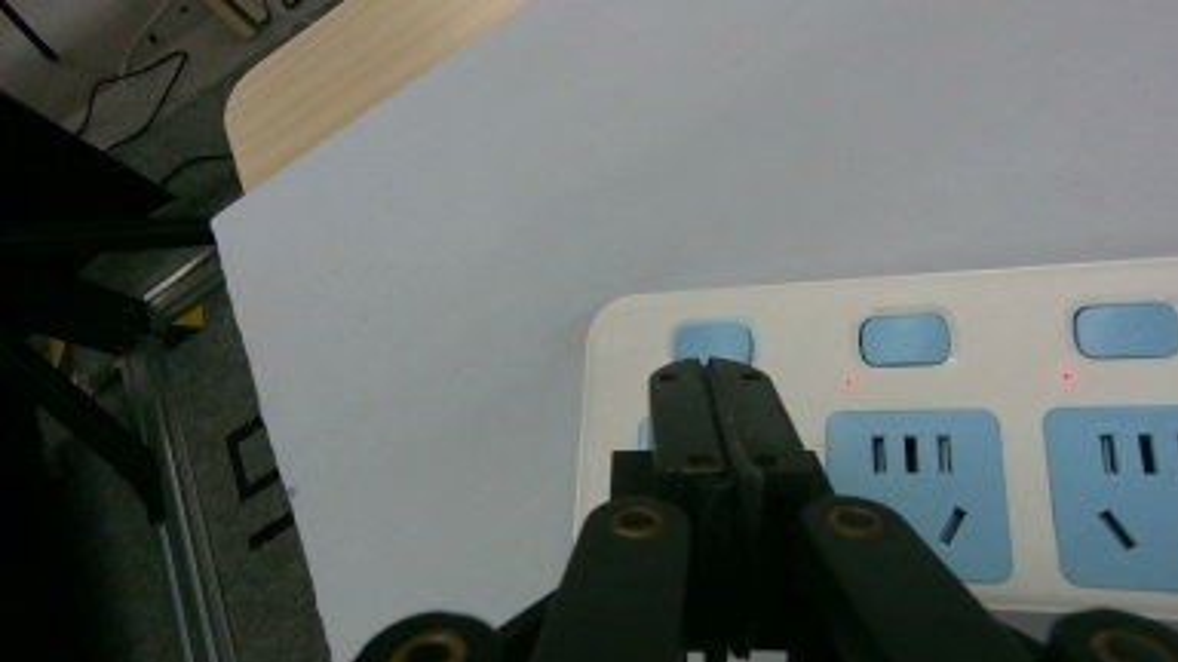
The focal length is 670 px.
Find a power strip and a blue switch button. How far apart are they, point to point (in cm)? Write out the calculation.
Power strip: at (1053, 406), depth ≈ 13.2 cm
Blue switch button: at (1121, 329), depth ≈ 13.2 cm
Gap in the image plane ≈ 2.1 cm
Depth gap = 13.2 - 13.2 = 0.0 cm
Distance = √(gap in the image plane² + depth gap²) = √(2.1² + 0.0²) = 2.1 cm
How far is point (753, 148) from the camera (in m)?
0.20
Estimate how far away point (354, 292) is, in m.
0.23
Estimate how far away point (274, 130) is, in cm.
30.5
